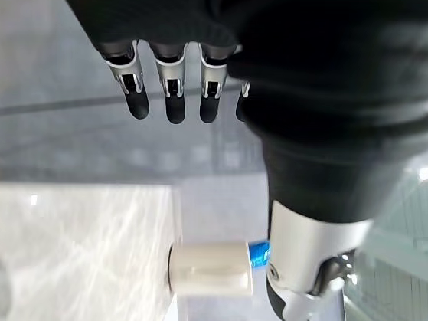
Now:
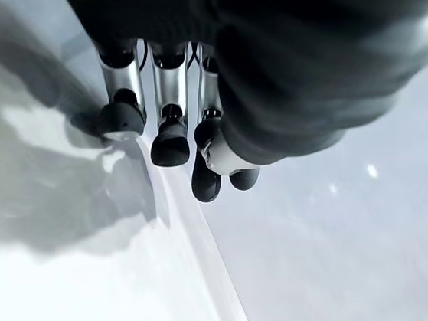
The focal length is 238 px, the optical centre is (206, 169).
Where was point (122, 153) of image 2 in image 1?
[171, 189]
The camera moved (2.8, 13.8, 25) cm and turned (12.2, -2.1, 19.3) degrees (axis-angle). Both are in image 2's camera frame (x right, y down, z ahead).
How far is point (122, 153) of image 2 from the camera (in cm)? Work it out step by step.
Same point in image 1: (171, 189)
Lens distortion: small
With the camera's turn undone = (171, 189) rotated by (-12.2, 2.1, -19.3) degrees = (196, 250)
Parallax in y = 250 - 153 = 97 px
Pixels from centre = 250 - 169 = 81 px
Depth = (focal length * move down - pixels from centre * move ahead) / parallax = (238 * 13.8 - 81 * 25) / 97 = (3284.4 - 2025) / 97 = 1259.4 / 97 = 13.0 cm
